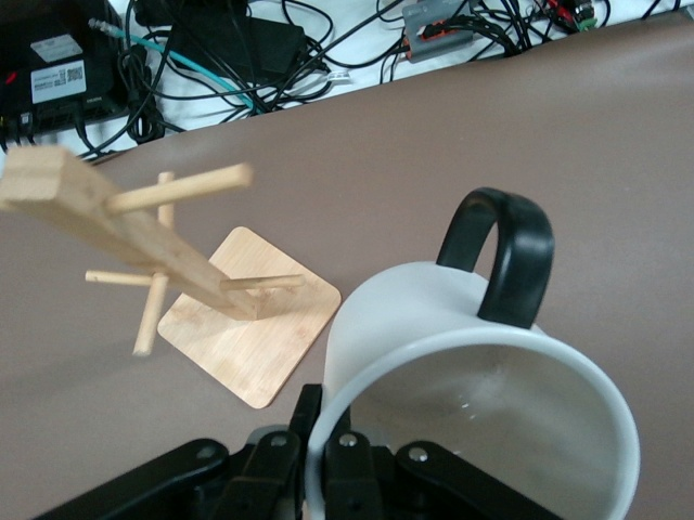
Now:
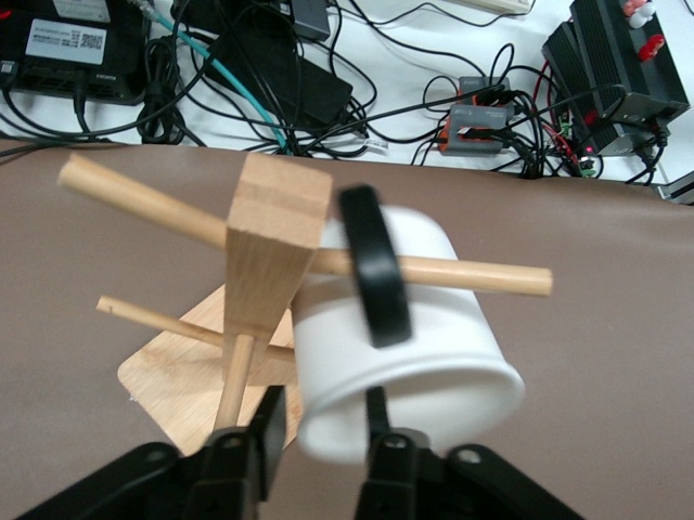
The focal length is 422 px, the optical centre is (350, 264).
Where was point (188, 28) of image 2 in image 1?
[150, 30]
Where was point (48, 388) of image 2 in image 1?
[116, 349]
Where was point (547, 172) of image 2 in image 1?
[535, 41]
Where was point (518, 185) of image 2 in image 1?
[498, 67]
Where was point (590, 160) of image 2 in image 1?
[587, 9]
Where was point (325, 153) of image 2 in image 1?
[294, 101]
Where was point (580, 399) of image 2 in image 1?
[592, 270]
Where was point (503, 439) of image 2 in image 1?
hidden
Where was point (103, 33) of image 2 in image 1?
[81, 63]
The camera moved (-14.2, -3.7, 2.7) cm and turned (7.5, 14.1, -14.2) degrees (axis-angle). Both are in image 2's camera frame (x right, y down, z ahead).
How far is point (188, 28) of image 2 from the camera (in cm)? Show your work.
Match in image 1: (150, 30)
Lens distortion: small
With the camera's turn undone = (150, 30) rotated by (-7.5, -14.1, 14.2) degrees = (92, 14)
Shift in x = 92 - 188 = -96 px
Pixels from centre = 92 - 350 = -258 px
Depth = (focal length × move right - pixels from centre × move ahead) / shift = (422 × (-14.2) - (-258) × 2.7) / (-96) = (-5992.4 - (-696.6)) / (-96) = -5295.8 / (-96) = 55.2 cm
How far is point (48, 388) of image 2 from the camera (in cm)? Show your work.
Match in image 1: (116, 349)
Lens distortion: small
With the camera's turn undone = (116, 349) rotated by (-7.5, -14.1, 14.2) degrees = (-81, 342)
Shift in x = -81 - 48 = -129 px
Pixels from centre = -81 - 350 = -431 px
Depth = (focal length × move right - pixels from centre × move ahead) / shift = (422 × (-14.2) - (-431) × 2.7) / (-129) = (-5992.4 - (-1163.7)) / (-129) = -4828.7 / (-129) = 37.4 cm
